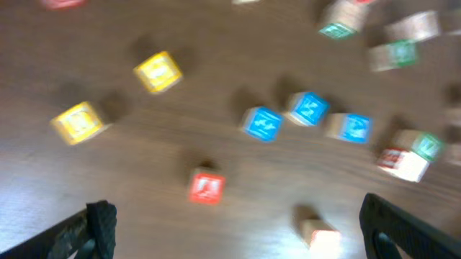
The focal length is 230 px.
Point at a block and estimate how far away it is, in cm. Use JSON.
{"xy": [159, 74], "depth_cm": 23.7}
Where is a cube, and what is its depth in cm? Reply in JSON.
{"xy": [79, 124], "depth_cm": 22.9}
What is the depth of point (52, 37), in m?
0.246
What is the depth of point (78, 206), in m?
0.263
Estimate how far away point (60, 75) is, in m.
0.250
